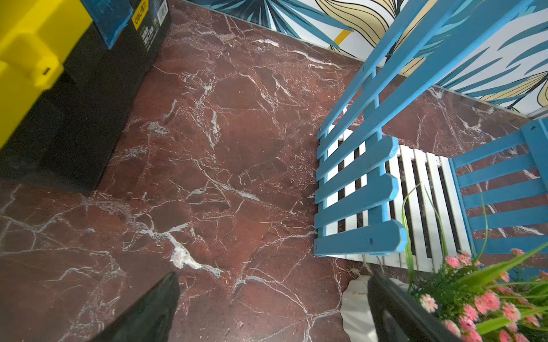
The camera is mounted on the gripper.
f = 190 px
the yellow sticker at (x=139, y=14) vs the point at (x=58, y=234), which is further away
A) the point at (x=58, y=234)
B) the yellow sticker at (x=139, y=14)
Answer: B) the yellow sticker at (x=139, y=14)
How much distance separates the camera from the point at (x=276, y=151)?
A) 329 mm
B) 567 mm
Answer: A) 329 mm
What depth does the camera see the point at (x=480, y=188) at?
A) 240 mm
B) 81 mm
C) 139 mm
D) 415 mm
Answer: D) 415 mm
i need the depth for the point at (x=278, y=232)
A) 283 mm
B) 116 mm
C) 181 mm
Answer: A) 283 mm
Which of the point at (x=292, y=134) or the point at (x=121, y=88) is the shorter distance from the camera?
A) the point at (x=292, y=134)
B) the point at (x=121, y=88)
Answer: B) the point at (x=121, y=88)
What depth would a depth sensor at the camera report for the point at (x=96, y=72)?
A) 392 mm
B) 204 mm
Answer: B) 204 mm
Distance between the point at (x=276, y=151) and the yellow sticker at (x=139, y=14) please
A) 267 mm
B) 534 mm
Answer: A) 267 mm
